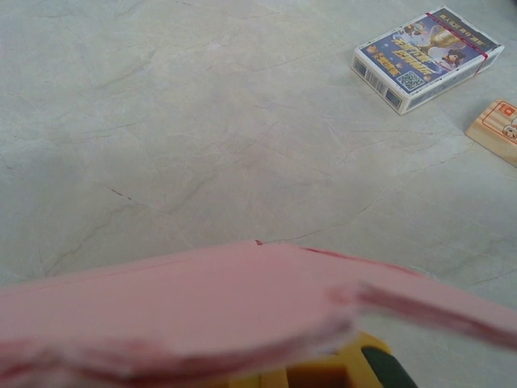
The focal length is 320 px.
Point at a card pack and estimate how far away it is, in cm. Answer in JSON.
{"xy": [426, 56], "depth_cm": 22.8}
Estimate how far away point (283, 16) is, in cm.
28.6
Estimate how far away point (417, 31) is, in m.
0.239
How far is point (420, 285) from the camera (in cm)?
17.6
